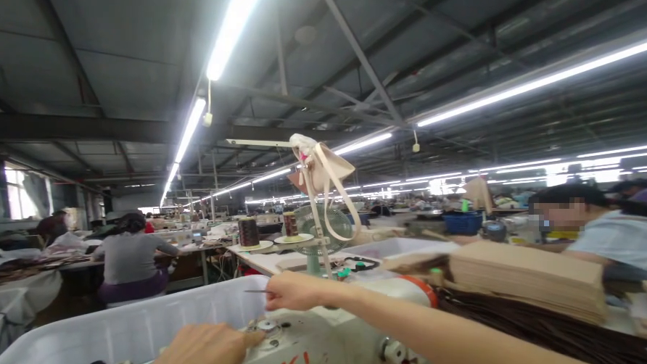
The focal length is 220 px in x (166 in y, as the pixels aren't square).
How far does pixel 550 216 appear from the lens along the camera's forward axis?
4.530ft

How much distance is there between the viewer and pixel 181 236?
1.989m

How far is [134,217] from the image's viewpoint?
5.121 feet

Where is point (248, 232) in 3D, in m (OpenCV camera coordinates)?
(-0.219, 0.196, 0.610)

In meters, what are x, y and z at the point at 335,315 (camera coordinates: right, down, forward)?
(0.019, 0.275, 0.319)

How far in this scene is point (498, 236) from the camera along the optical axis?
143.3 centimetres

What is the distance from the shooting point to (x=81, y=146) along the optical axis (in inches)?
218.96

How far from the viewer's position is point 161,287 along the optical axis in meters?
1.476

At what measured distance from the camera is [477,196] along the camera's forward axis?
2.030m

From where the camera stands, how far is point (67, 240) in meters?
1.850

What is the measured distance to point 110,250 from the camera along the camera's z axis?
1.277m

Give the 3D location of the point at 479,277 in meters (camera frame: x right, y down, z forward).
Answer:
(0.553, 0.462, 0.843)
